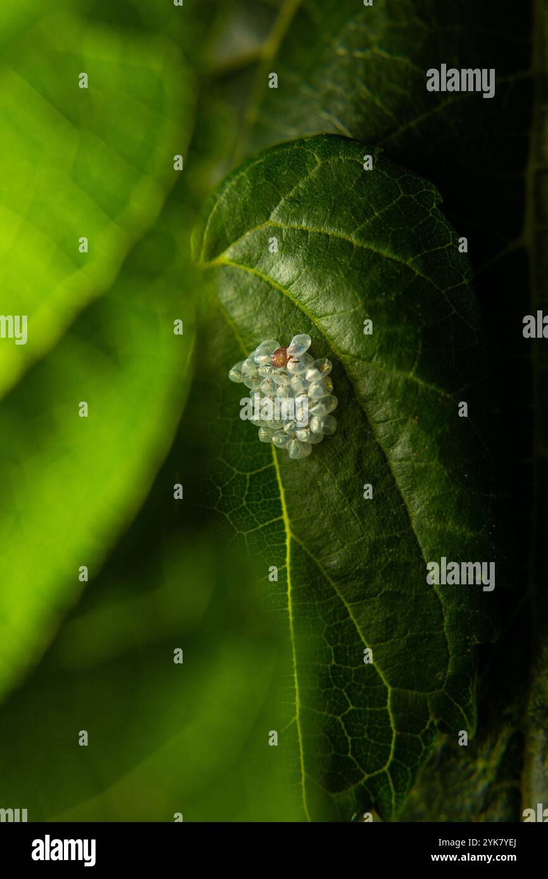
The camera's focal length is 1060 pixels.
i need the depth for the dark green leaf located at 372,442
Answer in a sentence. The depth is 8.4cm.
Given the surface at 104,668 and the surface at 279,444, return the one farther from the camera. Tell me briefly. The surface at 104,668, by depth.
Need depth of the surface at 347,221 from the camera. Tell me briefly. Approximately 8.4cm.
